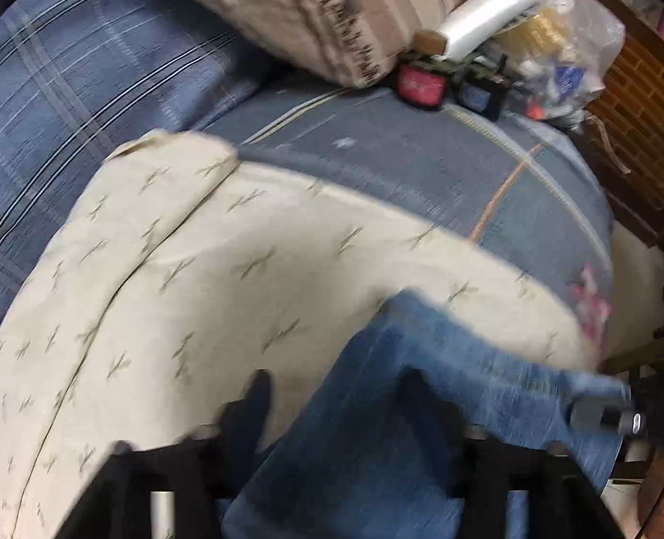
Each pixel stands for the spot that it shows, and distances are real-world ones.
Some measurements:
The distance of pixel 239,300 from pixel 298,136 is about 16.2 cm.
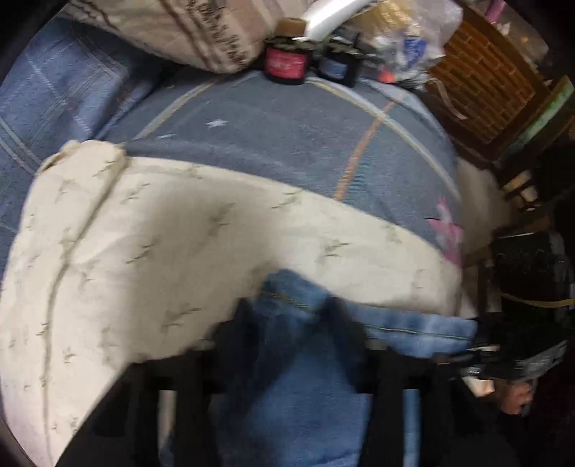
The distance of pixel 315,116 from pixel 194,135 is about 12.8 cm.
